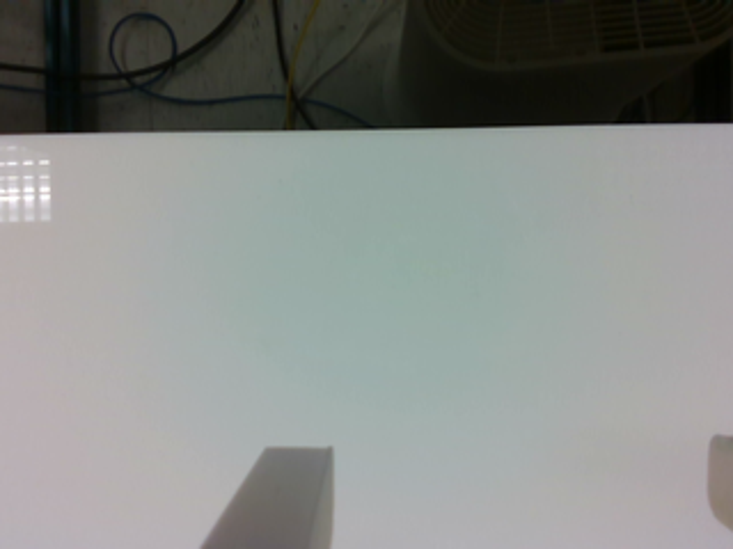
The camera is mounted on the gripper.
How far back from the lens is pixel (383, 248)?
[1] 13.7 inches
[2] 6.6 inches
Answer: 1
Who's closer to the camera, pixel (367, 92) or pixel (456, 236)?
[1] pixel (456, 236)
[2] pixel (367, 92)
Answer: 1
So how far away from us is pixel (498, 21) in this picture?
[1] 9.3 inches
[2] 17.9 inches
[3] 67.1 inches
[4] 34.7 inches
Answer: 4
